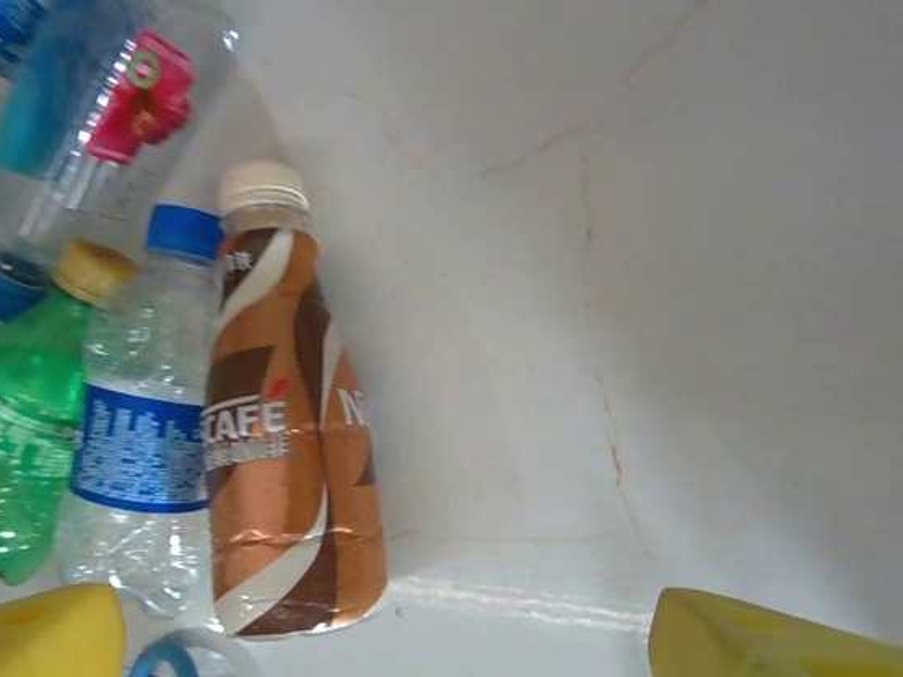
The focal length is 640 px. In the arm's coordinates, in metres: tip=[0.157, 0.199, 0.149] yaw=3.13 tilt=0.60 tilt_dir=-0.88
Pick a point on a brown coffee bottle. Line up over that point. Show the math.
Brown coffee bottle: pixel (288, 441)
Spot straight below the gripper: (550, 481)
Error right in the picture: about -0.071 m
Error up in the picture: about 0.016 m
Picture right, in the arm's axes = (cos(yaw), sin(yaw)) = (cos(3.13), sin(3.13)) = (-1.000, 0.012)
Picture up, in the arm's axes = (-sin(yaw), cos(yaw)) = (-0.012, -1.000)
Move = error right * picture right + error up * picture up = -0.071 * (-1.000, 0.012) + 0.016 * (-0.012, -1.000) = (0.071, -0.017) m
New position = tip + move = (0.157, 0.199) + (0.071, -0.017) = (0.228, 0.182) m
Distance to move = sqrt(0.071^2 + (-0.017)^2) = 0.073 m
Lined up before moving (within 0.02 m)? 0.073 >= 0.02, so no
